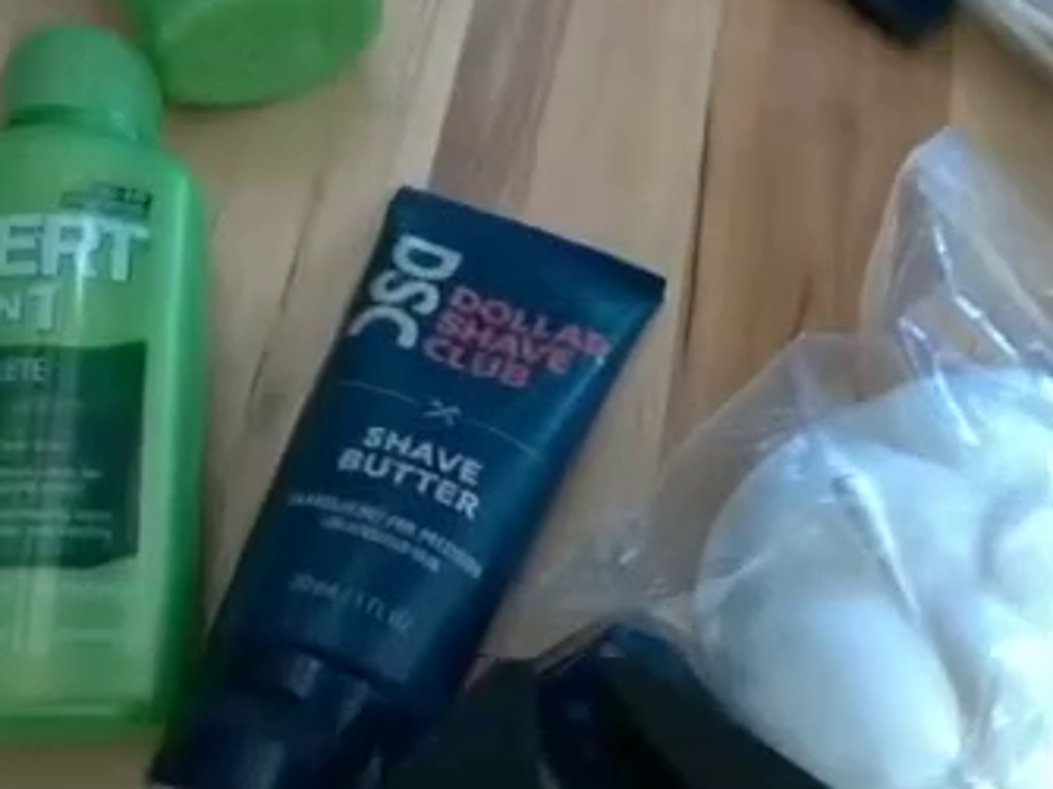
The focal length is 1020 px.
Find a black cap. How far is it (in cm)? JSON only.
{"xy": [268, 765], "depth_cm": 10.9}
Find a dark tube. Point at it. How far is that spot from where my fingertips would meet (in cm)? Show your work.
Where the fingertips would meet: at (581, 691), depth: about 10.9 cm
Dark tube: at (495, 325), depth: about 13.4 cm
Ahead = object depth - fingertip depth = 13.4 - 10.9 = 2.5 cm
Right of the fingertips: about -0.9 cm
Down from the fingertips: about -4.4 cm
Straight-line distance = sqrt(ahead^2 + right^2 + down^2) = sqrt(2.5^2 + (-0.9)^2 + (-4.4)^2) = 5.1 cm
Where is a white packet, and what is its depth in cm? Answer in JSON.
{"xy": [997, 608], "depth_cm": 11.9}
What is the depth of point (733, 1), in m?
0.187
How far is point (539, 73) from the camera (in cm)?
17.7
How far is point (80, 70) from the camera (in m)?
0.143
